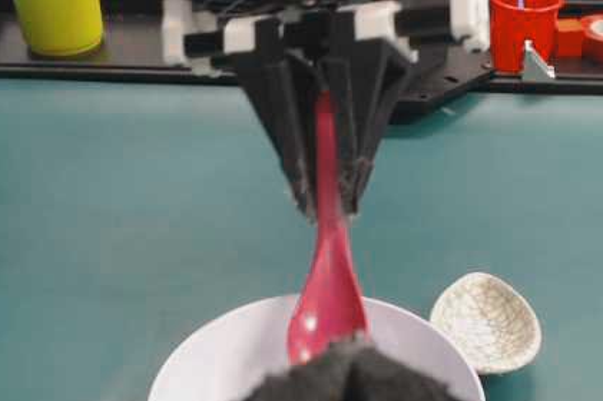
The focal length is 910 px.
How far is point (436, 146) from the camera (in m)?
0.705
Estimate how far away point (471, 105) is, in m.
0.752
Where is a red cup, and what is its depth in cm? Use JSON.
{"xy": [524, 27], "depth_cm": 77.9}
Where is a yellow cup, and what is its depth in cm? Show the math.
Position in the image: (59, 22)
Edges: (20, 29), (103, 29)
Span in the image = 103 - 20 = 83 px
Actual span ~ 7.1 cm
Depth = focal length * actual span / span in the image = 910 * 7.1 / 83 = 77.8 cm
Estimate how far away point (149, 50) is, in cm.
81.7
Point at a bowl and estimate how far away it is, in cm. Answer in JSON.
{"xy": [216, 393], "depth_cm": 46.3}
